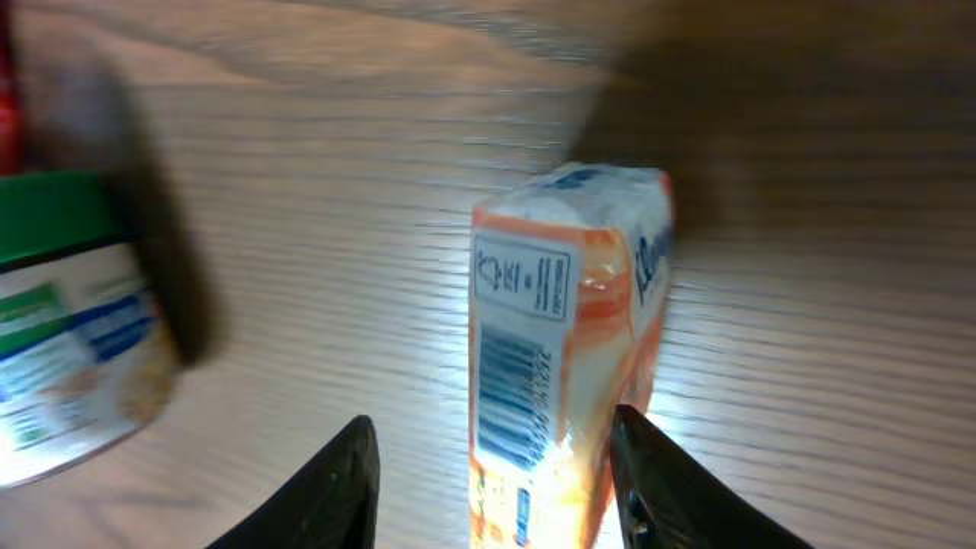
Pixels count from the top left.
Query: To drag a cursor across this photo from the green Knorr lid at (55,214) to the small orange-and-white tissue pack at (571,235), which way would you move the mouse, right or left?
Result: right
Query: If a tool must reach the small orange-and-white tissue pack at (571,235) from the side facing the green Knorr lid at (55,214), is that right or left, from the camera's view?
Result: left
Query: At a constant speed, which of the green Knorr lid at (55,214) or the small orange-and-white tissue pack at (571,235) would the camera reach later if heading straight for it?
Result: the green Knorr lid
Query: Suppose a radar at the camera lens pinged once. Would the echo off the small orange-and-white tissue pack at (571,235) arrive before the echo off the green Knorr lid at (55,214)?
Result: yes
